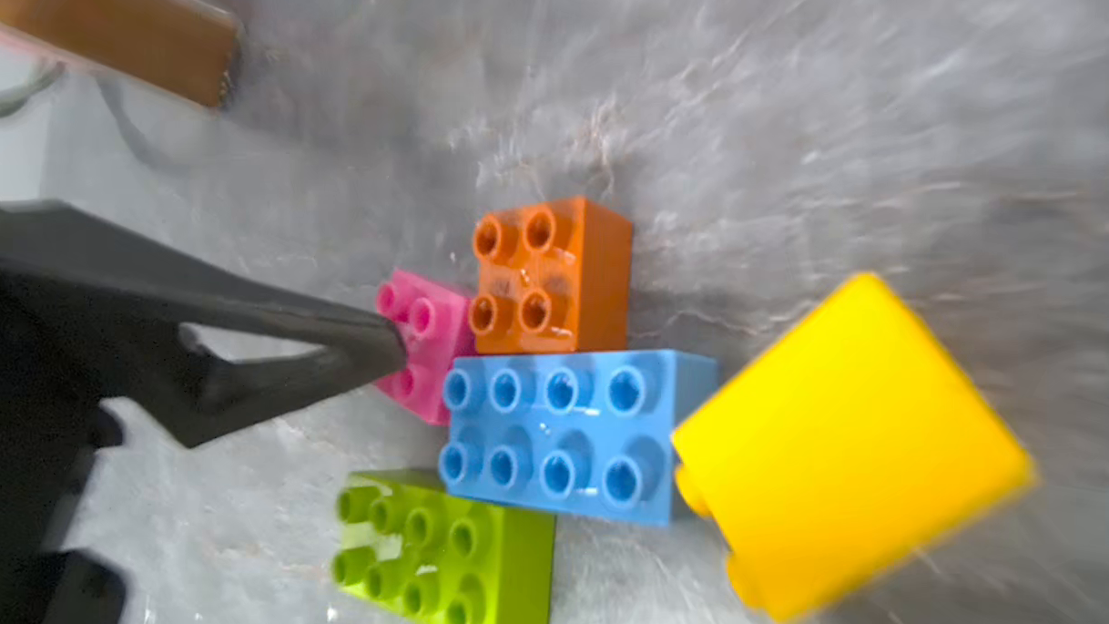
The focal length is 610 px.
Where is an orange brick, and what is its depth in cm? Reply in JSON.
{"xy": [551, 251], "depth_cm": 13.0}
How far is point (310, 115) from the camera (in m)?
0.236
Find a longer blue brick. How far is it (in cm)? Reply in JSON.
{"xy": [563, 426], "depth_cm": 12.8}
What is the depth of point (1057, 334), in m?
0.097
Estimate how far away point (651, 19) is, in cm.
14.6
